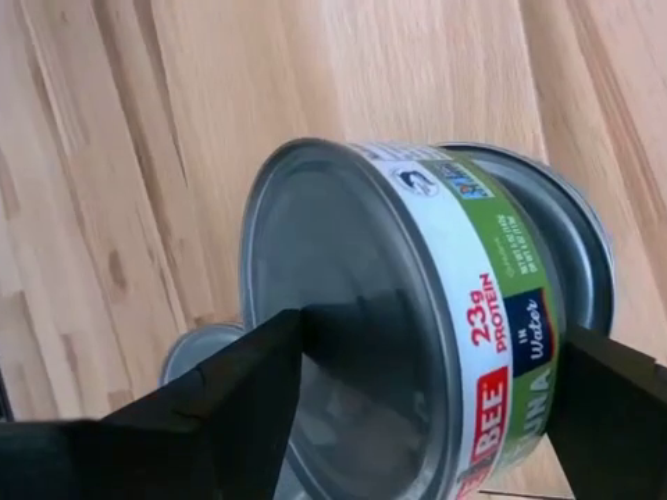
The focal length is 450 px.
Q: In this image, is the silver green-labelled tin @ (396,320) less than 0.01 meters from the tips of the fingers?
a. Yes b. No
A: b
